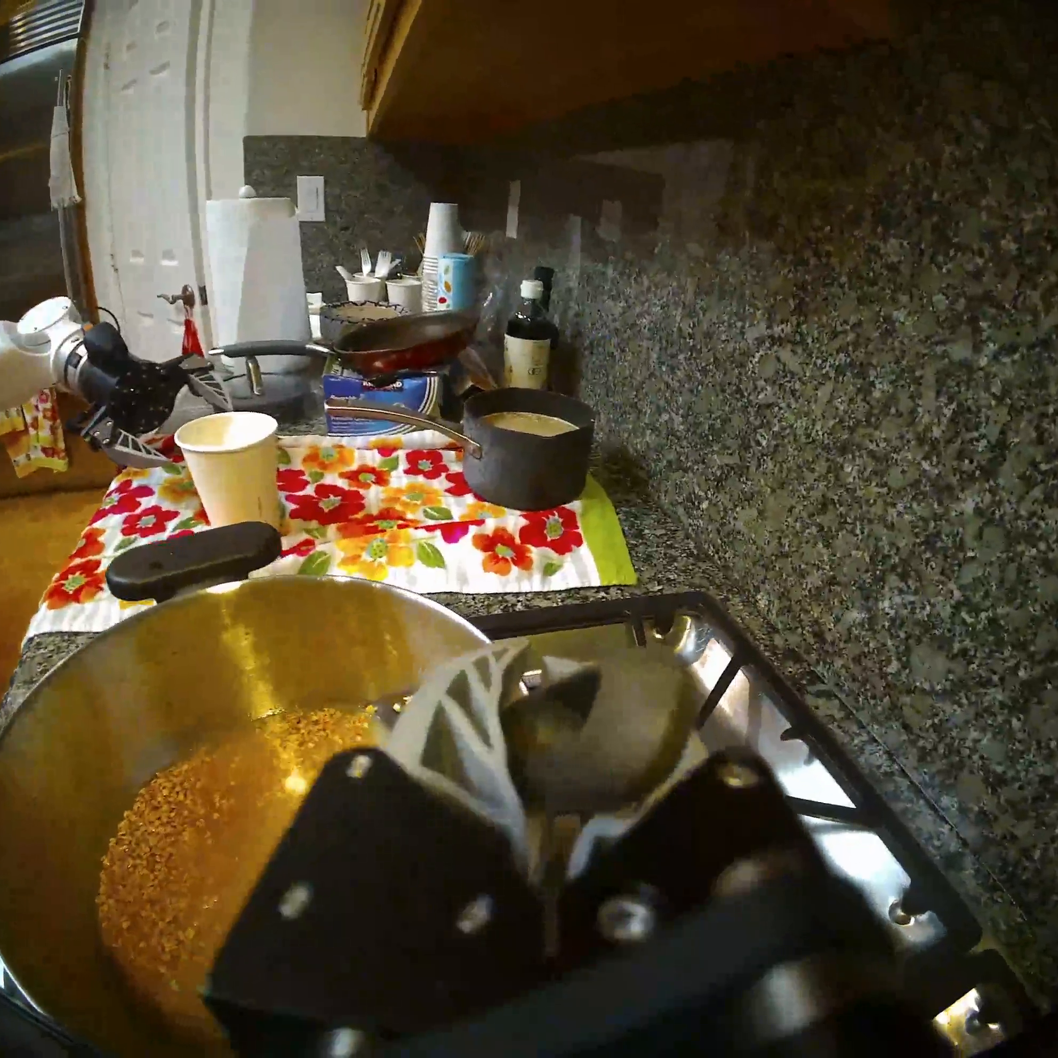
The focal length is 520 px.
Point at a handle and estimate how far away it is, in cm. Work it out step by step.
Pixel: (353, 409)
Endpoints: (326, 400), (480, 445)
Apparent size = √((480 − 326)² + (445 − 400)²) = 160 px
Actual size ≈ 16.4 cm
Depth = focal length × actual size / apparent size = 520 × 16.4 / 160 = 53.3 cm
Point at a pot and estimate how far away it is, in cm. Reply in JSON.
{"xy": [523, 472], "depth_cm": 53.9}
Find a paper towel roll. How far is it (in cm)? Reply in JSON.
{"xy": [258, 299], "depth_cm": 75.9}
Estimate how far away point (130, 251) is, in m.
1.467
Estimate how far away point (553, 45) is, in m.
0.432
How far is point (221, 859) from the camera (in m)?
0.183
